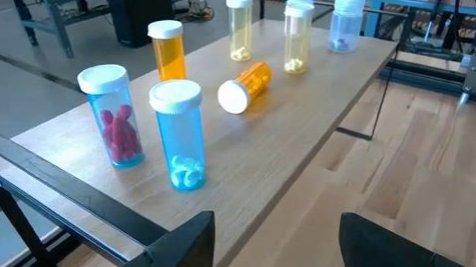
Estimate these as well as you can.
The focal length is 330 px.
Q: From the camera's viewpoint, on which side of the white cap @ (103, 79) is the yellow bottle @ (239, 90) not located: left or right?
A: left
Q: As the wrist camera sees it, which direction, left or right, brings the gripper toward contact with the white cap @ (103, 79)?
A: left
